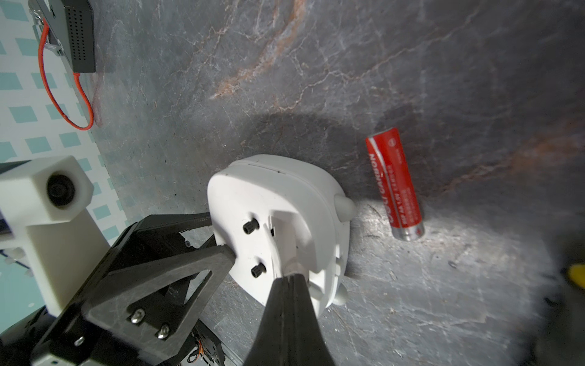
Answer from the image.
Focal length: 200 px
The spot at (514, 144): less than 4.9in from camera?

Yes.

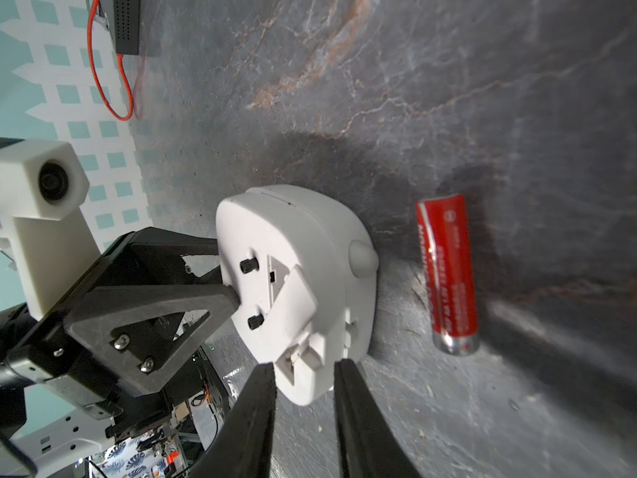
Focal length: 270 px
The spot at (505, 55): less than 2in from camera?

No.

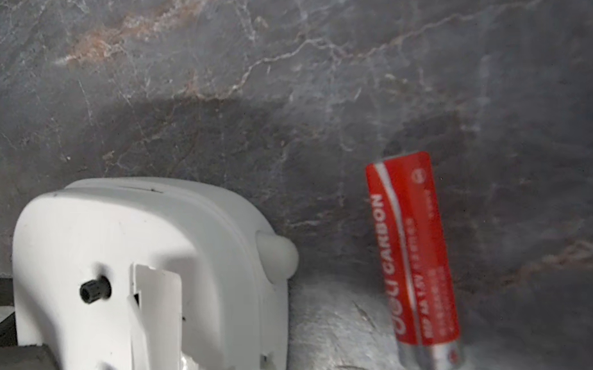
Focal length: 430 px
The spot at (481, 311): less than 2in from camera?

No.

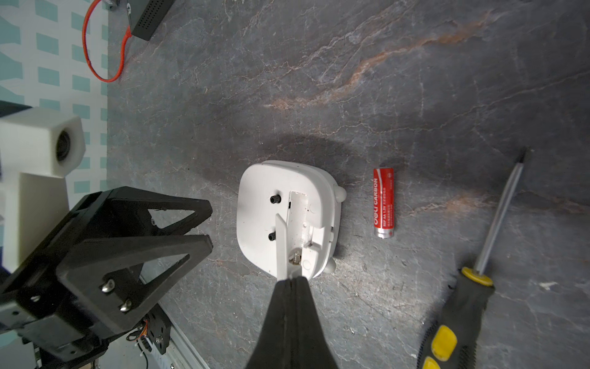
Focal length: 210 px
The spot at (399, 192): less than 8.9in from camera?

Yes.

